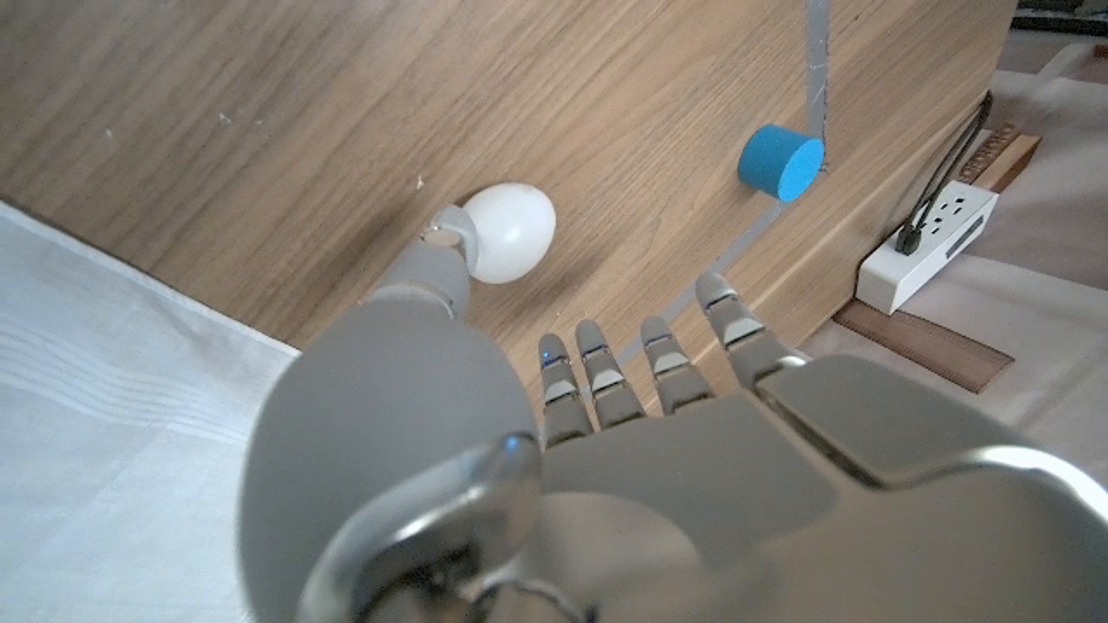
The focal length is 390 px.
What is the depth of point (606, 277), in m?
0.282
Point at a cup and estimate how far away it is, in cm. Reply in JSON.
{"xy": [508, 232], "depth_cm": 18.0}
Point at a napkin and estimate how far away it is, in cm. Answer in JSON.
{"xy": [104, 381], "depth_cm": 16.6}
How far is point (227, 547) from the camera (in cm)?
24.9
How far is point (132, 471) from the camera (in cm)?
19.4
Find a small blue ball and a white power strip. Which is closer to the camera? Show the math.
Small blue ball: at (781, 163), depth ~ 25.6 cm
White power strip: at (944, 234), depth ~ 45.4 cm
Comparison: 25.6 < 45.4
Answer: small blue ball
